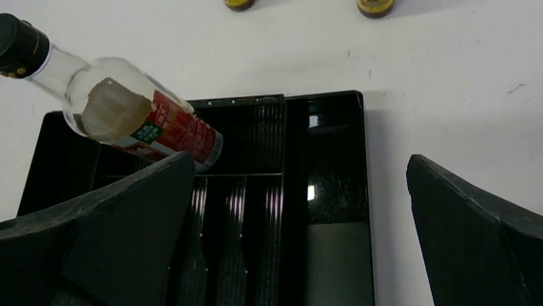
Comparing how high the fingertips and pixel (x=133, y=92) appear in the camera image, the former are lower.
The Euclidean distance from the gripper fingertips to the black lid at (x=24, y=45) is 17 centimetres.
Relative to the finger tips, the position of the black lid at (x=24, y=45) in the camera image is higher.
